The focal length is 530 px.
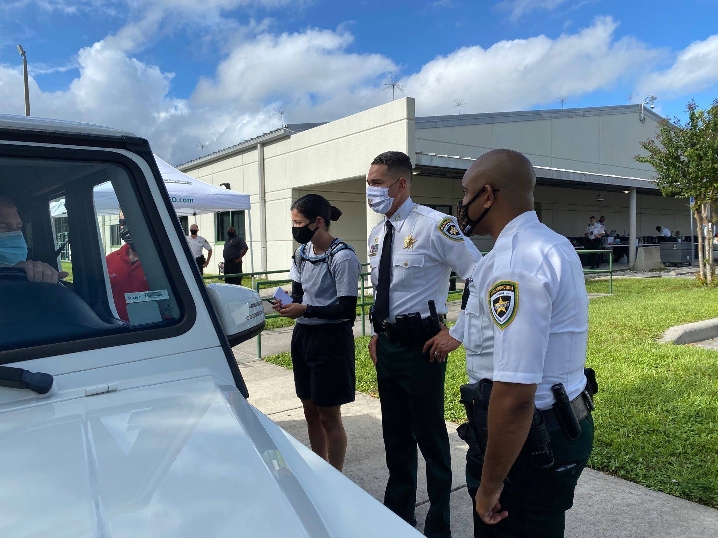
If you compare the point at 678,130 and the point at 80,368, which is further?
the point at 678,130

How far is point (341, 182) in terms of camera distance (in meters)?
16.3

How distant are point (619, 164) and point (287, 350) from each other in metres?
21.9

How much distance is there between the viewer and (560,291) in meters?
1.64

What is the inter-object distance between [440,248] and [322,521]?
2069 mm

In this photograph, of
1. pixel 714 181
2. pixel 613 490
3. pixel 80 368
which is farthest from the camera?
pixel 714 181

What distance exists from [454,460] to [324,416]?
1.23 metres

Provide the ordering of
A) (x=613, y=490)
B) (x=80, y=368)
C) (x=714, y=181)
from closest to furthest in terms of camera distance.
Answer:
(x=80, y=368), (x=613, y=490), (x=714, y=181)

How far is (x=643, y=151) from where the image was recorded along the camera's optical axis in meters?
24.9

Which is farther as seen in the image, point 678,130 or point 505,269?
point 678,130

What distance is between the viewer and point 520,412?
1573mm

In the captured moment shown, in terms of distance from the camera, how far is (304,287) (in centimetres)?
347

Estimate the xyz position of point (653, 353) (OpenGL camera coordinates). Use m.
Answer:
(3.57, -1.03, -6.45)

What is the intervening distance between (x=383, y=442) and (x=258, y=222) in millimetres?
14556

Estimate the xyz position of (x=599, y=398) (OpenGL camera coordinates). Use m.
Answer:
(2.25, -1.21, -4.97)

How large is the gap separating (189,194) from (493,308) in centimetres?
961

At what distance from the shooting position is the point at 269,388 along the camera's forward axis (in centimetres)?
589

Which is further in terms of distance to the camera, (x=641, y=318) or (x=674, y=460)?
(x=641, y=318)

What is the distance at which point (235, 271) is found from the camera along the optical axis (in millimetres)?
13711

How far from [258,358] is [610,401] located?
4.50 metres

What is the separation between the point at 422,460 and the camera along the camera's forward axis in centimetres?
396

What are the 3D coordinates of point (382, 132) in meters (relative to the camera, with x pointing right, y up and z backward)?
(0.57, 3.36, -13.06)

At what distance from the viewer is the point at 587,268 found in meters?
18.5
